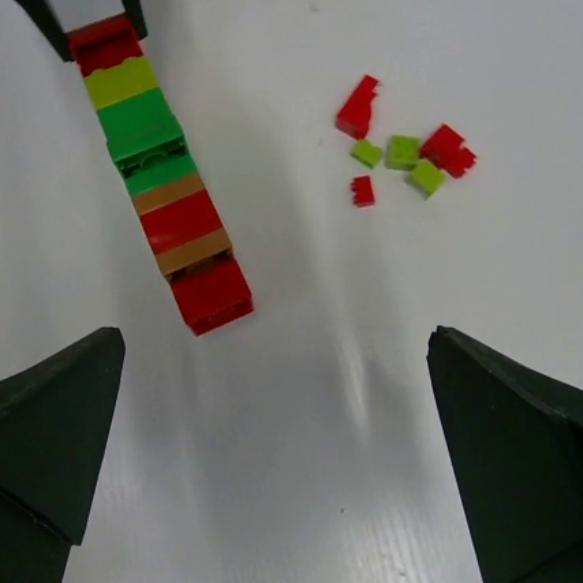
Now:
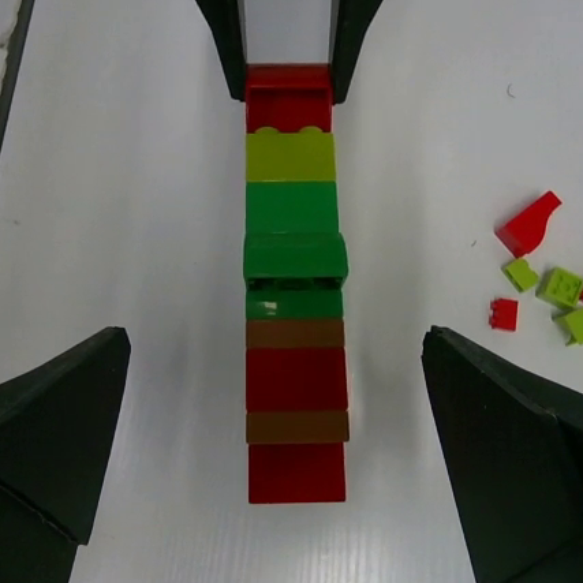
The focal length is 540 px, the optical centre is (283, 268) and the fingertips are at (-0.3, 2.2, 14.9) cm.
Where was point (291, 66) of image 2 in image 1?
[98, 22]
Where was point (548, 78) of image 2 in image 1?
out of view
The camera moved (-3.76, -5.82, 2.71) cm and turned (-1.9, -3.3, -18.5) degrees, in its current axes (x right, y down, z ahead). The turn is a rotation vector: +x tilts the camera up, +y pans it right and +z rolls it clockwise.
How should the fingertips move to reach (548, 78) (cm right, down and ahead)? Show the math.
Same point in image 1: out of view, so can't triangulate
Depth by eye ≈ 30.3 cm
Right of the camera ≈ 15.1 cm
Down from the camera ≈ -10.8 cm
From the fingertips = (right, down, depth) - fingertips = (15.1, -10.8, 30.3) - (-0.3, 2.2, 14.9) = (15.4, -13.0, 15.4) cm
Would closing now pinch that exact spot? no
